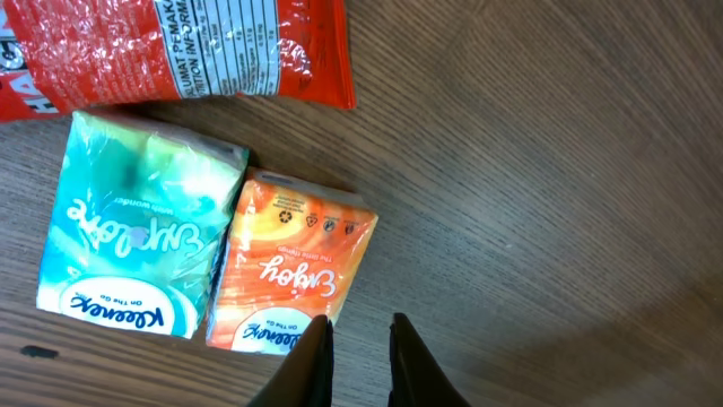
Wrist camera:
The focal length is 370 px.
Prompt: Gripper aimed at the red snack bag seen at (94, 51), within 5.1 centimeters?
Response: no

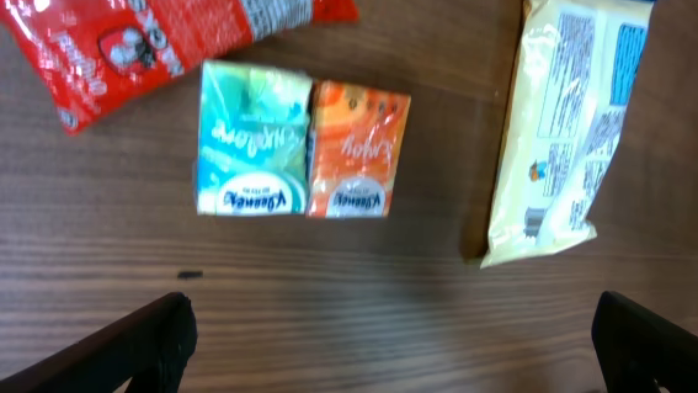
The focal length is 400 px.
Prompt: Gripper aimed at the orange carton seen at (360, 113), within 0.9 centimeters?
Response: no

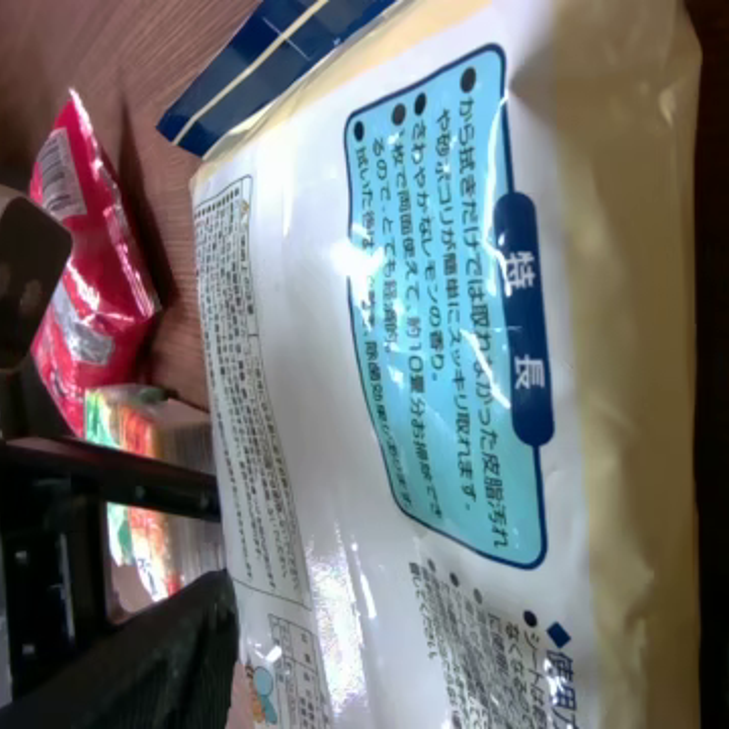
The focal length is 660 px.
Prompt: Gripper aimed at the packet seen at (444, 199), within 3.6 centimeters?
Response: no

